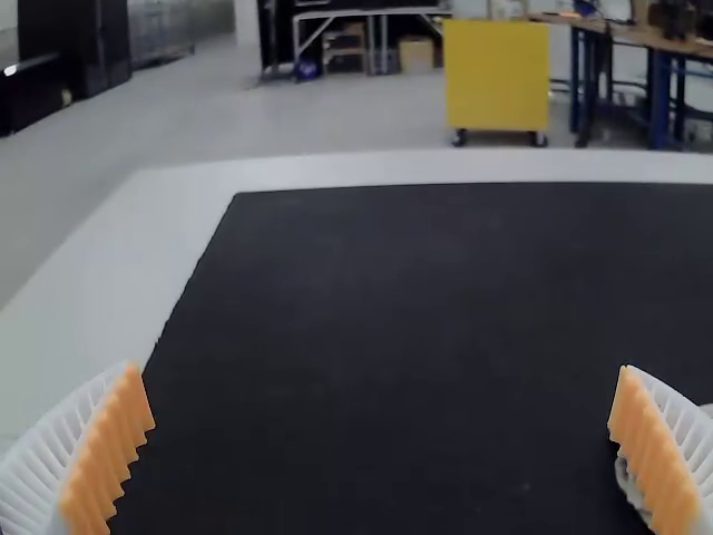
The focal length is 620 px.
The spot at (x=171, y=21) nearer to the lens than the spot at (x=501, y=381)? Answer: No.
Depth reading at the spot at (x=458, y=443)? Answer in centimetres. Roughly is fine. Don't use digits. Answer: Forty centimetres.
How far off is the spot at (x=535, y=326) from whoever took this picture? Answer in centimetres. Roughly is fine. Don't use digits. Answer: Fifty-three centimetres.
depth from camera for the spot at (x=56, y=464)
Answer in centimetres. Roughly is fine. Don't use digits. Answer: Nine centimetres.
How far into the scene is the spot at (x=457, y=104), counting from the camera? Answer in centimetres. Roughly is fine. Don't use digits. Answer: Three hundred fifty centimetres.
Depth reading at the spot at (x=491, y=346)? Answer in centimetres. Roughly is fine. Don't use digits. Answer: Fifty centimetres.
